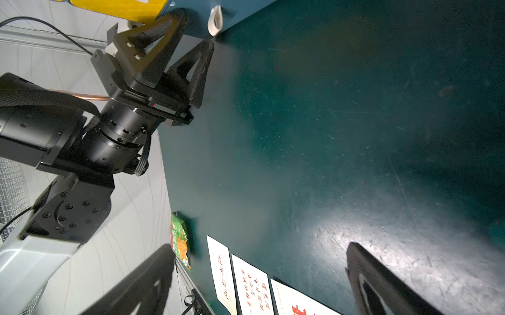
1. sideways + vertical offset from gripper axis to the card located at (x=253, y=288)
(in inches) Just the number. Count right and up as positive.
-0.2, -8.2
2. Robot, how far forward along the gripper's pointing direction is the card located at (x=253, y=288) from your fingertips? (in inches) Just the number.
3.9
